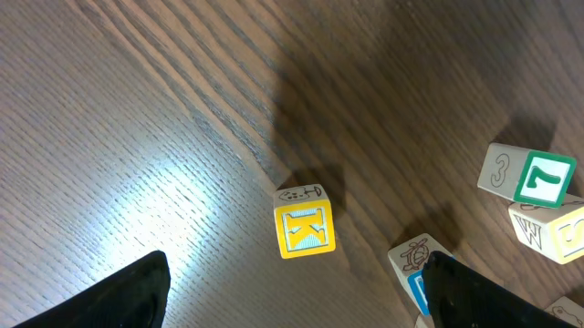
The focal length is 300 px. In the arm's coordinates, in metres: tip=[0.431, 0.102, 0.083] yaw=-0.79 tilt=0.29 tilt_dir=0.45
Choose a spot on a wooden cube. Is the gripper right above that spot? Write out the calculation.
Wooden cube: pixel (303, 212)
Going straight down, the gripper lands at: (281, 209)
Gap right in the image ≈ 0.011 m
Gap up in the image ≈ -0.002 m
Image right, in the arm's axes = (cos(yaw), sin(yaw)) = (cos(-0.79), sin(-0.79)) = (0.704, -0.710)
Image up, in the arm's axes = (-sin(yaw), cos(yaw)) = (0.710, 0.704)
Move = gap right × image right + gap up × image up = 0.011 × (0.704, -0.710) + (-0.002) × (0.710, 0.704) = (0.006, -0.009) m
Target = tip + move = (0.431, 0.102) + (0.006, -0.009) = (0.437, 0.093) m
Length of the move = √(0.006² + (-0.009)²) = 0.011 m
Lined up (within 0.02 m)? 0.011 < 0.02, so yes
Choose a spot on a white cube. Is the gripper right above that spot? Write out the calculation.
White cube: pixel (408, 255)
Going straight down, the gripper lands at: (281, 209)
Gap right in the image ≈ 0.079 m
Gap up in the image ≈ -0.038 m
Image right, in the arm's axes = (cos(yaw), sin(yaw)) = (cos(-0.79), sin(-0.79)) = (0.704, -0.710)
Image up, in the arm's axes = (-sin(yaw), cos(yaw)) = (0.710, 0.704)
Move = gap right × image right + gap up × image up = 0.079 × (0.704, -0.710) + (-0.038) × (0.710, 0.704) = (0.029, -0.083) m
Target = tip + move = (0.431, 0.102) + (0.029, -0.083) = (0.460, 0.019) m
Length of the move = √(0.029² + (-0.083)²) = 0.088 m
Lined up (within 0.02 m)? 0.088 ≥ 0.02, so no
